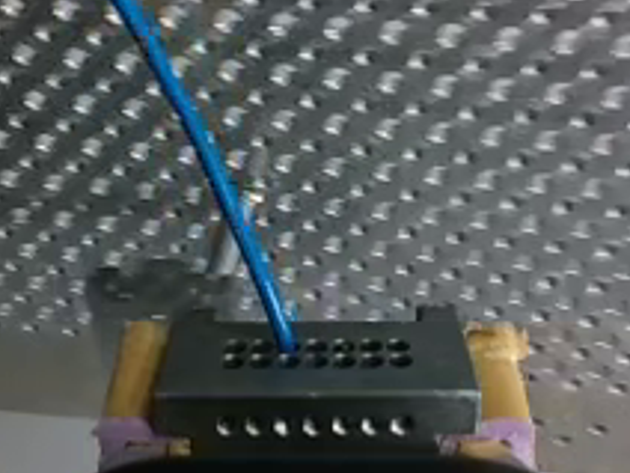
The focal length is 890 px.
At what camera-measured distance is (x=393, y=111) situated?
33.6 cm

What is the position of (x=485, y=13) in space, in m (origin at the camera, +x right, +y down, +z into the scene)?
(0.059, -0.076, 0.307)

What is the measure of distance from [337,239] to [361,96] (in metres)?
0.07

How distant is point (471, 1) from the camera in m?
0.30

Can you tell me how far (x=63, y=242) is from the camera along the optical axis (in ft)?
1.31

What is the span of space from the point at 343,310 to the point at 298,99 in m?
0.11

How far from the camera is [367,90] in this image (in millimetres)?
332

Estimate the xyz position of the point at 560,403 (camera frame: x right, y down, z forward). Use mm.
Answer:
(115, 78, 422)

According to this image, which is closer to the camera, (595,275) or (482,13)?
(482,13)

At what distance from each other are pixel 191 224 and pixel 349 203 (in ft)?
0.23

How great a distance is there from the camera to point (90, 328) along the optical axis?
0.43 metres

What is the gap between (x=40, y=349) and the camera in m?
0.45

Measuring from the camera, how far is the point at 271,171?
0.36 meters

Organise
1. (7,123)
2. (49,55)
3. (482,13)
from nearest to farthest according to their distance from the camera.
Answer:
(482,13) < (49,55) < (7,123)

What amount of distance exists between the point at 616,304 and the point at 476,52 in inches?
5.29

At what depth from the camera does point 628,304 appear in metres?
0.38

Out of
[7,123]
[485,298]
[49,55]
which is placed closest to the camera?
[49,55]

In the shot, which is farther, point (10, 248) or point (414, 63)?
point (10, 248)

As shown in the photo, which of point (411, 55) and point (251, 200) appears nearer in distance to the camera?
point (411, 55)

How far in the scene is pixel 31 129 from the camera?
363 millimetres

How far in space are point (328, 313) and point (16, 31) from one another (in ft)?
0.58

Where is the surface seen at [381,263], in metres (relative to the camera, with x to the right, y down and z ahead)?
(0.029, 0.011, 0.382)

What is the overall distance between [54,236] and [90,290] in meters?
0.03
